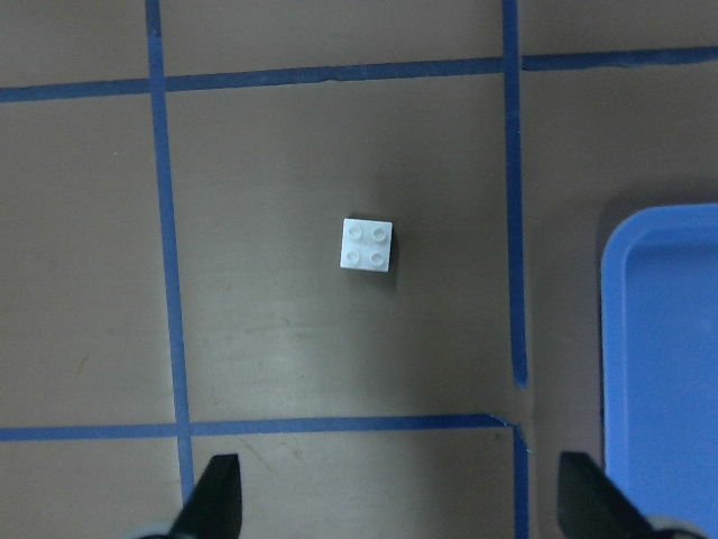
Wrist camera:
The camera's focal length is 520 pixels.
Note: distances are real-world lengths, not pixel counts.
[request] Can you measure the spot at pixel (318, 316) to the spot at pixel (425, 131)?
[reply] ~144 millimeters.
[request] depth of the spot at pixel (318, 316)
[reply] ~359 millimeters.
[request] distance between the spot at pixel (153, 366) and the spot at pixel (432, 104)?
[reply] ~264 millimeters.
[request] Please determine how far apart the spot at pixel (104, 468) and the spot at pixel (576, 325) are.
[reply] ~350 millimeters.
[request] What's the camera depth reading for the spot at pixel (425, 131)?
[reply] ~344 millimeters.
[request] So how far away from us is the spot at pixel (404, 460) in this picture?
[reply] ~367 millimeters.
